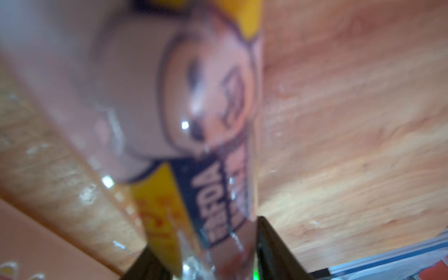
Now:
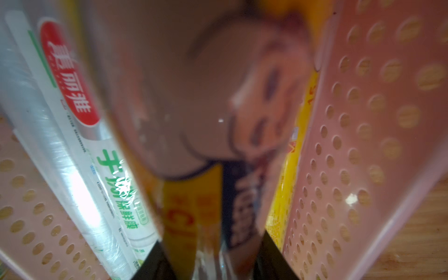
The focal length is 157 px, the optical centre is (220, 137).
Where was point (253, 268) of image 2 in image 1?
on the gripper
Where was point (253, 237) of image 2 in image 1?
on the gripper
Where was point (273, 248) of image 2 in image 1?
on the gripper
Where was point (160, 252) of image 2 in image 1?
on the gripper
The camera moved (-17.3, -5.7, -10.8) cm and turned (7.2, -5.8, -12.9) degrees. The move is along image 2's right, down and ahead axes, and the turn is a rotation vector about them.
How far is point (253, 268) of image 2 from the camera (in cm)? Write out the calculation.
Match in image 1: it moves with the camera, so can't triangulate
Depth by eye ~ 6.2 cm
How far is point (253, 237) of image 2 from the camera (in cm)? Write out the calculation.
Match in image 1: it moves with the camera, so can't triangulate
Depth by eye ~ 6.5 cm
